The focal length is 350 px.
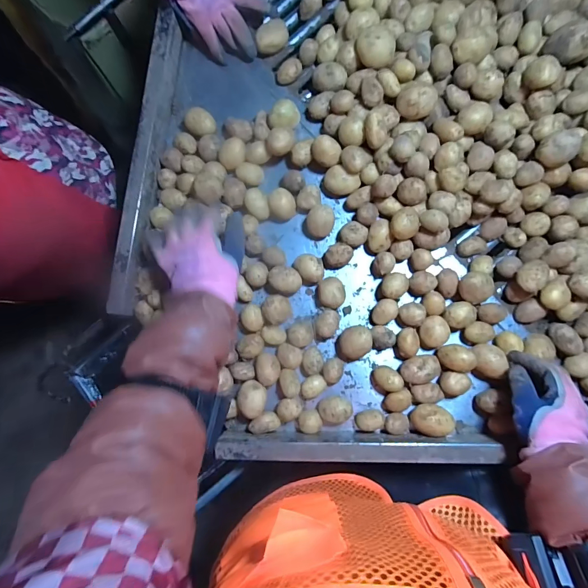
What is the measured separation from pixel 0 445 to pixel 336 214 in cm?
140.5

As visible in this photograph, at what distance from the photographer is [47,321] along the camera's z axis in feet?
3.902

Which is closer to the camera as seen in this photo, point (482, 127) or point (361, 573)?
point (361, 573)

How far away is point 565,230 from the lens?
48.8cm

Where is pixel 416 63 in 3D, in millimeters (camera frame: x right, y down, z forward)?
(178, -335, 510)

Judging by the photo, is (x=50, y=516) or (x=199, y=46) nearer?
(x=50, y=516)

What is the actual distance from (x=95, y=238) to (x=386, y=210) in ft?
1.771

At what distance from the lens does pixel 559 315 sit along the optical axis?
1.635 feet

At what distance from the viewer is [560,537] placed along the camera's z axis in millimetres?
339

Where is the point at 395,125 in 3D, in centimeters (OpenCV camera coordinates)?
(15.0, -24.8, 51.6)

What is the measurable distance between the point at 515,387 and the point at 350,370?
0.211 metres

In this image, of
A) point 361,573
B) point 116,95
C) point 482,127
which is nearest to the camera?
point 361,573

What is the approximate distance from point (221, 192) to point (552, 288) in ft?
1.613

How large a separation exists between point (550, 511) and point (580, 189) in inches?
16.18

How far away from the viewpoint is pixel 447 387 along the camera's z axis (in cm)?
49.3

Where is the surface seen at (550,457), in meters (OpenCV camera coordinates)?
(0.272, 0.173, 0.372)

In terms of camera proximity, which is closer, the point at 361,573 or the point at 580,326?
the point at 361,573

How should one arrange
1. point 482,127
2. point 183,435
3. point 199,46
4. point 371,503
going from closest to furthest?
point 183,435 → point 371,503 → point 482,127 → point 199,46

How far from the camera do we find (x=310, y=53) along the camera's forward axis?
22.29 inches

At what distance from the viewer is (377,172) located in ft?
1.700

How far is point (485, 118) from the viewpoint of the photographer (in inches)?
19.03

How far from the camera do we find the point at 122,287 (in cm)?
53.6

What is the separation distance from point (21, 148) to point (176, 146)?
0.215 m
